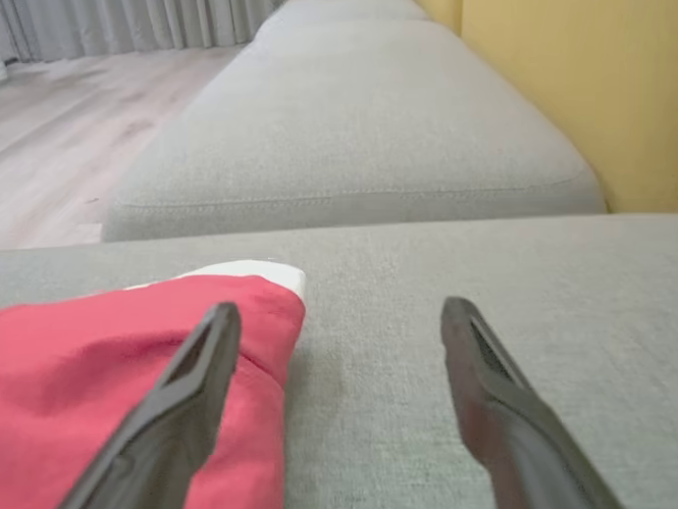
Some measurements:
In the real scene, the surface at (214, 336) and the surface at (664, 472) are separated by 17.9 cm, point to point.
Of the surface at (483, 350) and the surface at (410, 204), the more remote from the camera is the surface at (410, 204).
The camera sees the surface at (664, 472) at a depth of 18.1 cm.
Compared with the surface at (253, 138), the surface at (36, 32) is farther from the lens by 274.9 cm.
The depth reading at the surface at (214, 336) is 9.6 cm.
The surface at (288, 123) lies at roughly 61.7 cm from the camera.
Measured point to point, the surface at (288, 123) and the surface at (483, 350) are 56.3 cm apart.
